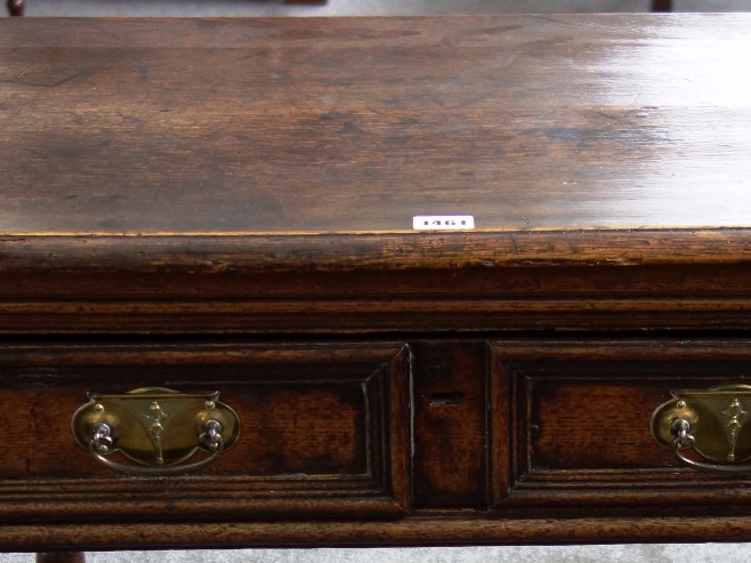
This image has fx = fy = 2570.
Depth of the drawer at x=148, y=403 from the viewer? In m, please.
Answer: 1.389
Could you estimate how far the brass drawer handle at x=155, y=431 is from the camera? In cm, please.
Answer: 139.4
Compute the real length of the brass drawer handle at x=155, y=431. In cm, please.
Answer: 9.0
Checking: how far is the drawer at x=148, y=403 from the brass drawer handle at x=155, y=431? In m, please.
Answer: 0.015
